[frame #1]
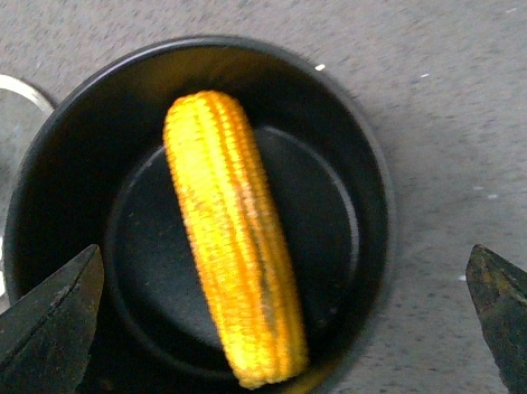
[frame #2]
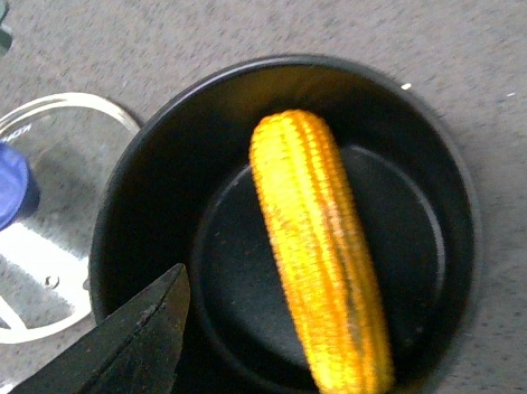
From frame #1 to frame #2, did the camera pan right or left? Left.
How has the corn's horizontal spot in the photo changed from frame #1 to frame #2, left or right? Right.
